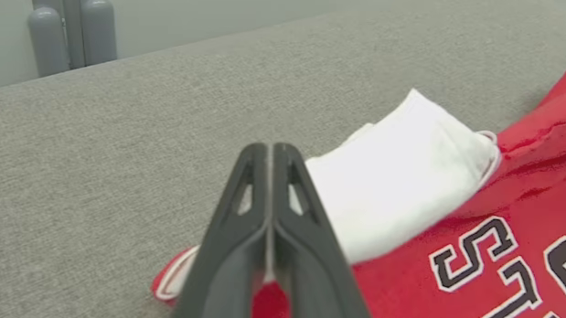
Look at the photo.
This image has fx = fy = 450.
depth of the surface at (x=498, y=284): 26.1cm.
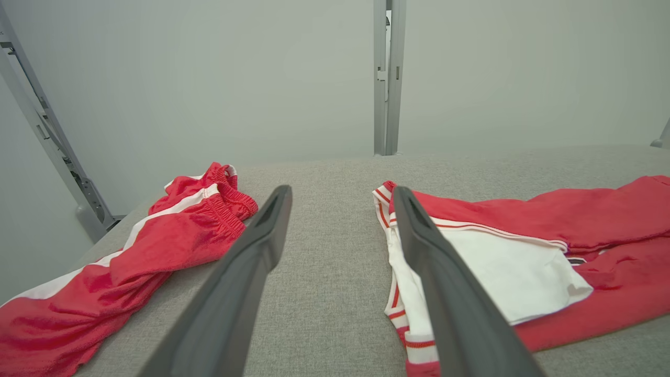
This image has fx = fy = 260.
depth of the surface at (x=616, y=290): 20.7cm.
